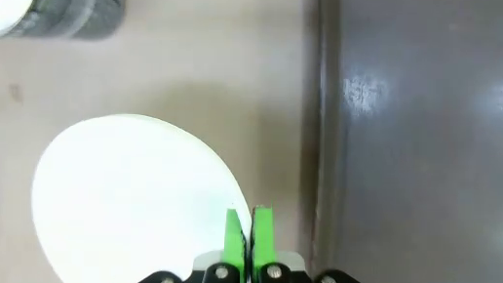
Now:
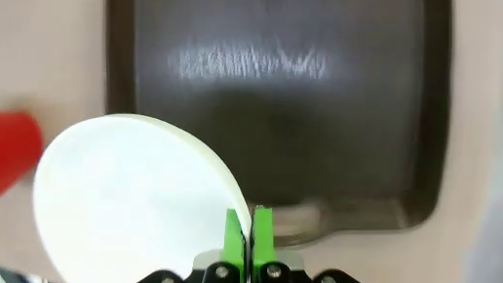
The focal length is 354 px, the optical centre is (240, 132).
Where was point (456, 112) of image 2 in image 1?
out of view
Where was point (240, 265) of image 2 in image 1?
on the gripper
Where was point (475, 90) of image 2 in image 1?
out of view
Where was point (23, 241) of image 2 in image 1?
out of view
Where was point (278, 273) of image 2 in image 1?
on the gripper
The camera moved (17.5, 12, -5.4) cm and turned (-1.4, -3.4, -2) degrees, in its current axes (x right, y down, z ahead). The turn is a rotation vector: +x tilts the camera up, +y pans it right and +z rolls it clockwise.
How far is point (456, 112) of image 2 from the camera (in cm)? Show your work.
Same point in image 1: out of view, so can't triangulate
Depth ≈ 27.9 cm
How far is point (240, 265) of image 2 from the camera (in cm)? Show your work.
Same point in image 1: it moves with the camera, so can't triangulate
Depth ≈ 11.2 cm
